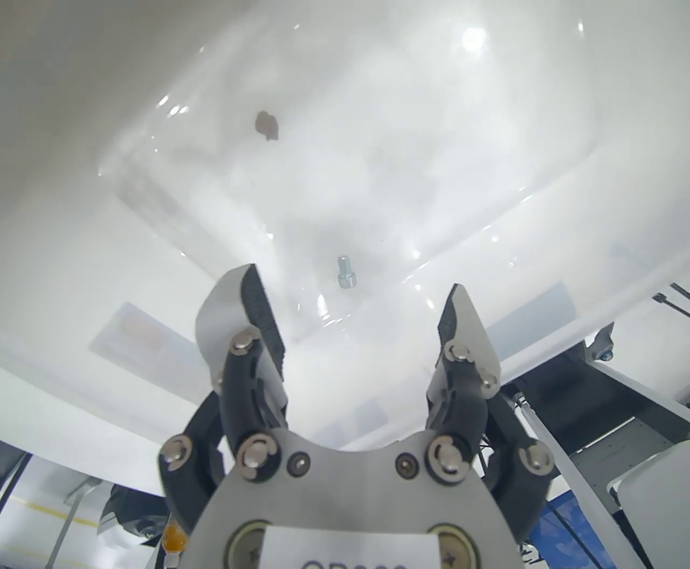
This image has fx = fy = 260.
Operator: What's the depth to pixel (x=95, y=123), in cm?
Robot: 11.7 centimetres
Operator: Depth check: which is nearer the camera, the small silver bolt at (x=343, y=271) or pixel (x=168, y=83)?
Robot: pixel (x=168, y=83)
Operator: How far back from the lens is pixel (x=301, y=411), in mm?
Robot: 274 millimetres
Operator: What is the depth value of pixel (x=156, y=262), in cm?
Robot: 16.1 centimetres
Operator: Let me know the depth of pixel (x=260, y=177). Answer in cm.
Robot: 14.7 centimetres
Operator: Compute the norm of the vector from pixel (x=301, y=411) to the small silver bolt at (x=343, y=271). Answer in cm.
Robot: 17.2 centimetres
